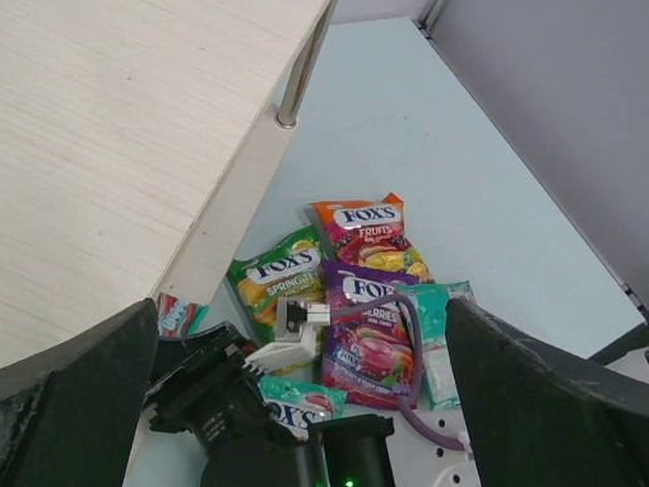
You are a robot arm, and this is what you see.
I want to know how far the point at (495, 304) is from the camera. Measure in centimeters. Its depth is about 70.7 centimetres.
How far from the camera would you say the point at (147, 327) is, in centimeters? Somewhere near 13.6 centimetres.
Is the point at (564, 72) more in the foreground than the point at (60, 142)? Yes or no? No
